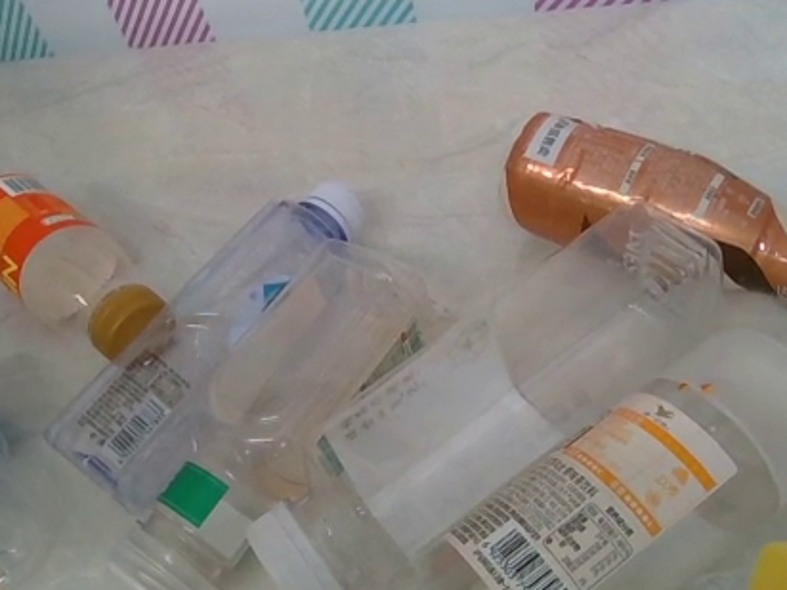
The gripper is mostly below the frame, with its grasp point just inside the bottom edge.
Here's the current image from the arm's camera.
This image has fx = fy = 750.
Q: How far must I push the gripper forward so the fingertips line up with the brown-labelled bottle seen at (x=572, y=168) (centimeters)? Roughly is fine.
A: Approx. 24 cm.
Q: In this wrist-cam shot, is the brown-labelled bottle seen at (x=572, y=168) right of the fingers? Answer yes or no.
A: yes
